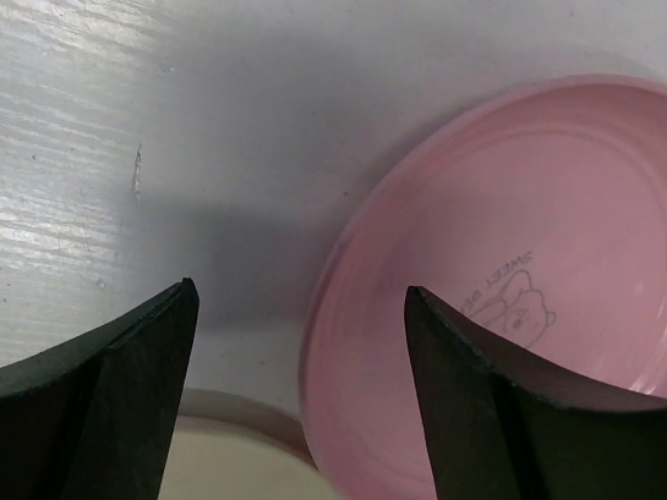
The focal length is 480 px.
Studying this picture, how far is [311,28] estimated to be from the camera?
0.488ft

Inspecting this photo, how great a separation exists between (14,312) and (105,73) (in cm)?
8.4

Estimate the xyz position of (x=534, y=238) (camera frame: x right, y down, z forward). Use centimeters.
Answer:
(8.3, -0.5, 20.0)

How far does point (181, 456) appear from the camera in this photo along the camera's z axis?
0.625ft

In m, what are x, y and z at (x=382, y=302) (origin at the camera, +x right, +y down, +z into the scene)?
(0.019, 0.021, 0.190)

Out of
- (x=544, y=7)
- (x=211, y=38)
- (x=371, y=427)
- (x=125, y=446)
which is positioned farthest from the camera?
(x=371, y=427)

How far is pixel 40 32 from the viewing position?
0.426 ft

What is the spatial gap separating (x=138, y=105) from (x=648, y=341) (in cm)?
24.9

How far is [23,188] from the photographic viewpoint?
0.467 feet

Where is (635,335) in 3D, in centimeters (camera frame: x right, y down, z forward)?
(14.6, 4.1, 23.5)

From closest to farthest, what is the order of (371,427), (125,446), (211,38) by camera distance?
(125,446)
(211,38)
(371,427)

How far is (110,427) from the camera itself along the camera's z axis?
0.089 m

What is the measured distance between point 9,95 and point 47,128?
0.013 m

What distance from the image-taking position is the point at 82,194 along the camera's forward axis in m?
0.148

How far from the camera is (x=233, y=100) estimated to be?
0.150 m

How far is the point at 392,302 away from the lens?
191mm

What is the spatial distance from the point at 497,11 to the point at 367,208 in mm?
81

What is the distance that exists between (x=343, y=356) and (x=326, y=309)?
1.07 inches

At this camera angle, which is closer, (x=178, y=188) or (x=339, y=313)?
(x=178, y=188)

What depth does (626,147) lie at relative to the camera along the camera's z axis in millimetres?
196

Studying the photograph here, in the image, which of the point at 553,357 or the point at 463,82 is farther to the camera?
the point at 553,357

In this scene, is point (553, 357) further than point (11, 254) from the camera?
Yes

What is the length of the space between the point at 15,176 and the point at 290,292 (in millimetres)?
97
